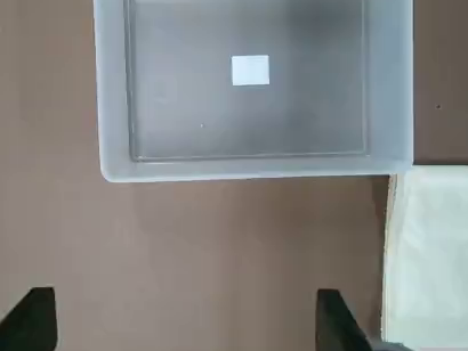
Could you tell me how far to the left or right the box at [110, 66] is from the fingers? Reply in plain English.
Compared with the fingertips, the box at [110, 66] sits off to the side by 10.7 centimetres to the left.
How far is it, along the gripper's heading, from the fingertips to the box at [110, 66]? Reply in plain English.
For the fingertips to be even with the box at [110, 66], the arm must advance 33.3 centimetres.
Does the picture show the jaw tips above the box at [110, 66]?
No.
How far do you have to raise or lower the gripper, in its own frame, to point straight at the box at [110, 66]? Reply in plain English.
For the arm to point straight at the box at [110, 66], its up/down shift in the tool frame is 10.1 centimetres up.
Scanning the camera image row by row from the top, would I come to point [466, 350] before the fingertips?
No.
